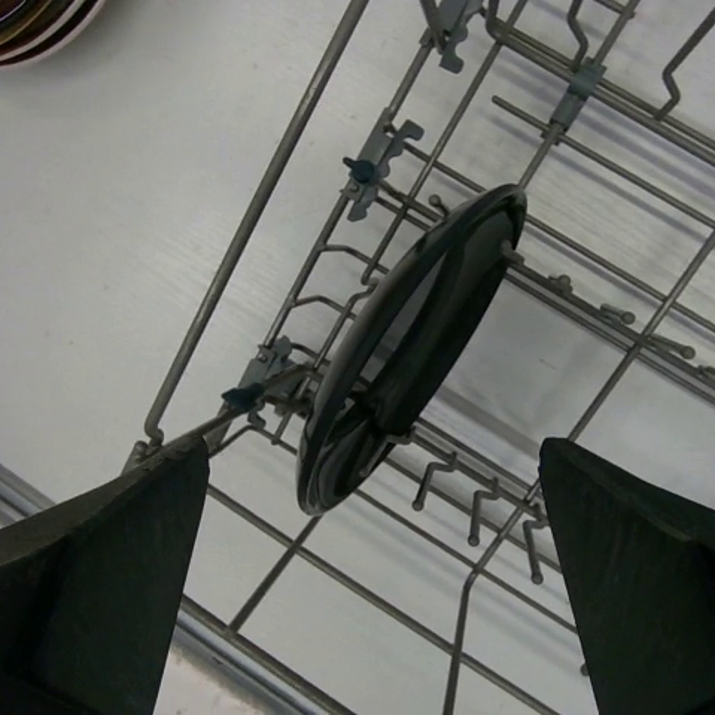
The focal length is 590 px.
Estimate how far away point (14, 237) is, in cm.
38.2
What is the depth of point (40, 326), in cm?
39.0
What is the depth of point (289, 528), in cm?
37.7
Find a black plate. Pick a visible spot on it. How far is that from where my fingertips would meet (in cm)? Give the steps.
Where the fingertips would meet: pixel (371, 453), depth ≈ 14.9 cm
Black plate: pixel (374, 416), depth ≈ 24.0 cm
Forward = object depth - fingertip depth = 24.0 - 14.9 = 9.1 cm
Right of the fingertips ≈ 0.0 cm
Down from the fingertips ≈ -0.1 cm
Straight-line distance = √(forward² + right² + down²) = √(9.1² + 0.0² + (-0.1)²) = 9.1 cm
